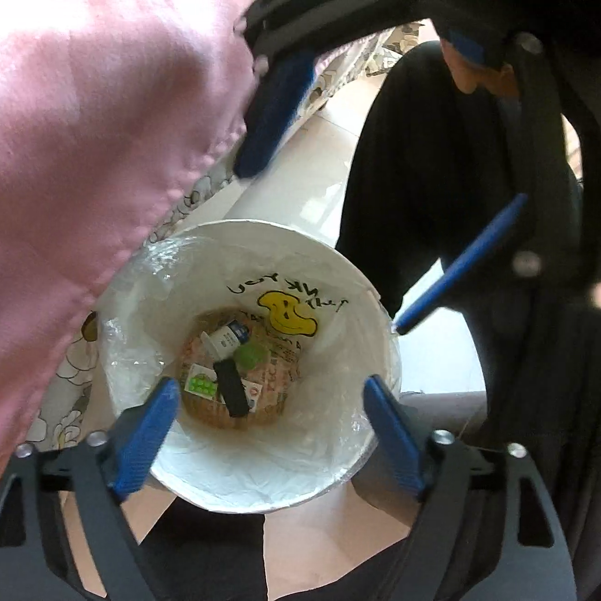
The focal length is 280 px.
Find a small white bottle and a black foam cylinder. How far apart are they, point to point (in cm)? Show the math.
Small white bottle: pixel (228, 334), depth ≈ 44.1 cm
Black foam cylinder: pixel (231, 383), depth ≈ 42.3 cm
Offset in the image plane ≈ 7.5 cm
Depth offset = 44.1 - 42.3 = 1.8 cm
Distance = √(offset in the image plane² + depth offset²) = √(7.5² + 1.8²) = 7.7 cm
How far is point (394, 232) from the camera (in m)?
0.262
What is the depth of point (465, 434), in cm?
25.2
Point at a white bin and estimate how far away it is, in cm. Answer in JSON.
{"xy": [282, 232], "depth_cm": 24.5}
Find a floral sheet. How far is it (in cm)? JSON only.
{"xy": [70, 370], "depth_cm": 15.2}
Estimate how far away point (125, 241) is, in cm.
10.6
